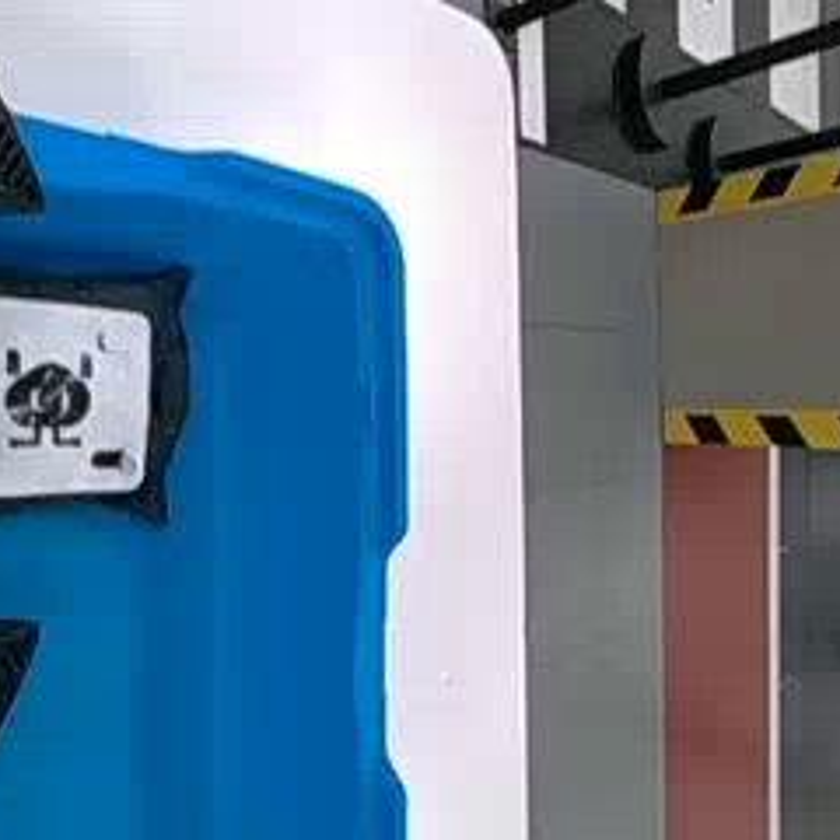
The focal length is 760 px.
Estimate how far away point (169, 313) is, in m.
0.256
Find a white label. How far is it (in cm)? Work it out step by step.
Position in the image: (36, 362)
Edge pixels: (32, 496), (41, 303)
Span in the image = √((41 - 32)² + (496 - 303)²) = 193 px
Real span ≈ 5.5 cm
Depth = focal length × real span / span in the image = 760 × 5.5 / 193 = 21.7 cm
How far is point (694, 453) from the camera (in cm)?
240.9
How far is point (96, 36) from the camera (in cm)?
27.0
